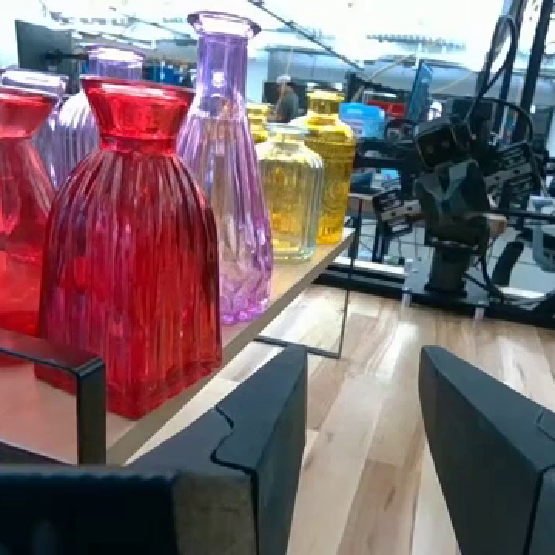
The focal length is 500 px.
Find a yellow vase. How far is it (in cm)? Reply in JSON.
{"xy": [330, 139], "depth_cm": 39.9}
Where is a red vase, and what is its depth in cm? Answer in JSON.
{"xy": [128, 284], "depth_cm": 16.8}
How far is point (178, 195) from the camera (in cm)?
17.7
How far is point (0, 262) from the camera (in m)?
0.186
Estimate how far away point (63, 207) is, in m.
0.170
